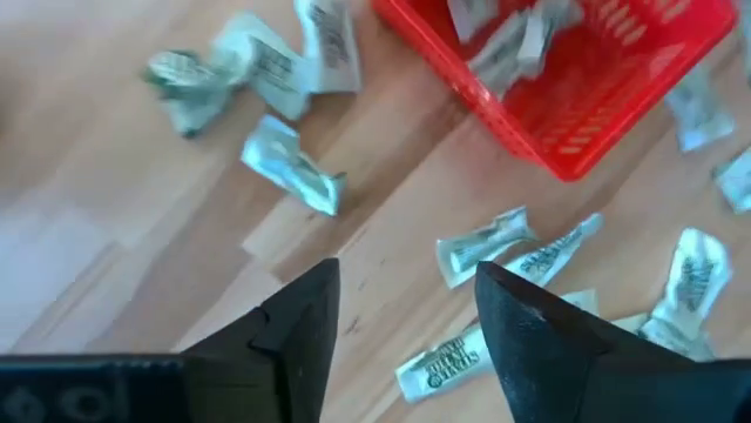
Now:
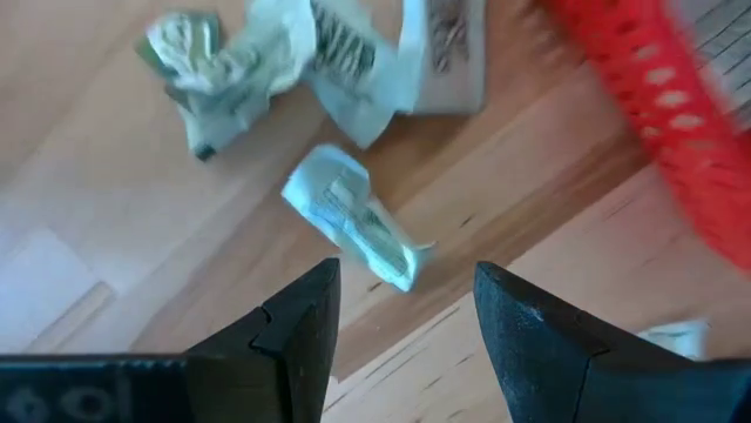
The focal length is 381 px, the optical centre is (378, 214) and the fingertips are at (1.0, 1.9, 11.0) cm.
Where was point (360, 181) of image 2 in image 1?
[292, 140]
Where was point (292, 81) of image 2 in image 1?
[242, 79]
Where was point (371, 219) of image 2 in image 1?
[302, 164]
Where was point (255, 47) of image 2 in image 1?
[217, 63]
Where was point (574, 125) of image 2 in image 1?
[420, 94]
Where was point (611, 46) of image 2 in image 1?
[432, 51]
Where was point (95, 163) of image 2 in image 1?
[110, 153]
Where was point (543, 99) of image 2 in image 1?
[399, 80]
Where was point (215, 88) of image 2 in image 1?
[193, 86]
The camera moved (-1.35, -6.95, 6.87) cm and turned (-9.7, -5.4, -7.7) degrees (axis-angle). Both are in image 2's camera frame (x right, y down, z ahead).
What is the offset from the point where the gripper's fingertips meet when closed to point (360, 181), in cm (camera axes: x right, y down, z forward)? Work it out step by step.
Same point in image 1: (292, 140)
Lens distortion: small
Without the rotation = (292, 140) rotated by (9.7, 5.4, 7.7) degrees = (341, 63)
Parallax in y = 63 - 181 = -118 px
Pixels from centre = 63 - 214 = -151 px
Depth = (focal length * move down - pixels from centre * move ahead) / parallax = (381 * (-6.95) - (-151) * 6.87) / (-118) = (-2647.95 - (-1037.37)) / (-118) = -1610.58 / (-118) = 13.6 cm
Right of the camera = (x - centre x) * depth / focal length = (360 - 378) * 13.6 / 381 = -0.6 cm
Down from the camera = (y - centre y) * depth / focal length = (181 - 214) * 13.6 / 381 = -1.2 cm
From the fingertips = (right, down, depth) - fingertips = (-0.6, -1.2, 13.6) - (1.0, 1.9, 11.0) = (-1.6, -3.1, 2.6) cm
Between the fingers? no
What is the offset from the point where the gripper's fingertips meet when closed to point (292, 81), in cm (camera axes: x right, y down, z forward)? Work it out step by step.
Same point in image 1: (242, 79)
Lens distortion: small
Without the rotation = (242, 79) rotated by (9.7, 5.4, 7.7) degrees = (296, -10)
Parallax in y = -10 - 81 = -91 px
Pixels from centre = -10 - 214 = -224 px
Depth = (focal length * move down - pixels from centre * move ahead) / parallax = (381 * (-6.95) - (-224) * 6.87) / (-91) = (-2647.95 - (-1538.88)) / (-91) = -1109.07 / (-91) = 12.2 cm
Right of the camera = (x - centre x) * depth / focal length = (292 - 378) * 12.2 / 381 = -2.8 cm
Down from the camera = (y - centre y) * depth / focal length = (81 - 214) * 12.2 / 381 = -4.3 cm
From the fingertips = (right, down, depth) - fingertips = (-2.8, -4.3, 12.2) - (1.0, 1.9, 11.0) = (-3.8, -6.2, 1.2) cm
Between the fingers? no
